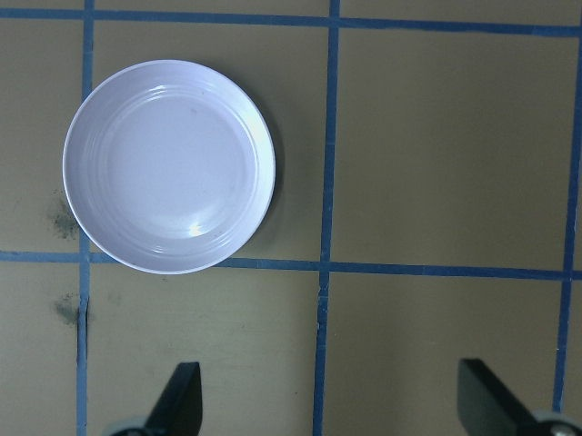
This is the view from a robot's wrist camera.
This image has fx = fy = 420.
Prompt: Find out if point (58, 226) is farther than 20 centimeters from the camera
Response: Yes.

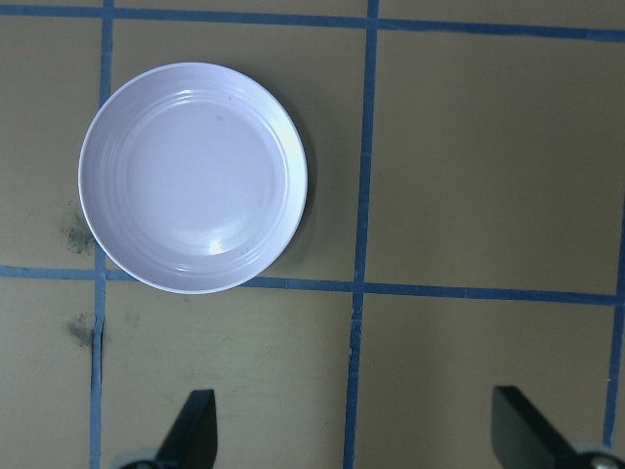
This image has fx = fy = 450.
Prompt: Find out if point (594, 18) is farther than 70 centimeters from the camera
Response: No.

